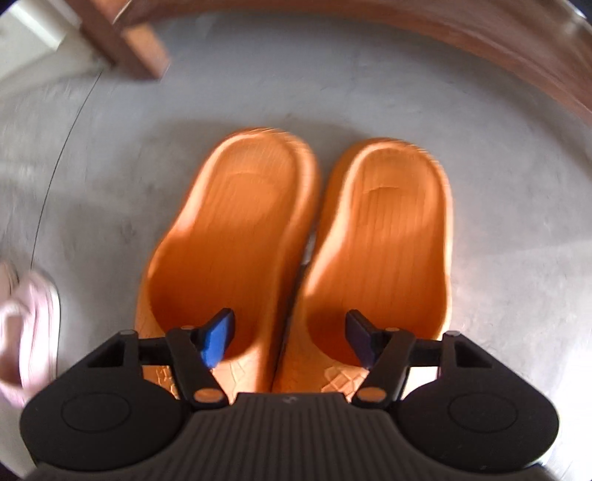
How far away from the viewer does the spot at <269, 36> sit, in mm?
181 mm
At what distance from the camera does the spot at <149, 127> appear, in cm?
18.3 cm
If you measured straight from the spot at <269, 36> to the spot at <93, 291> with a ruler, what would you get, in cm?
25.4 cm
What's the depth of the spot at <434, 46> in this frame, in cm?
17.0 cm
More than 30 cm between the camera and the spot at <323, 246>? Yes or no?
no
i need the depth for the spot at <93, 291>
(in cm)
17.6 cm
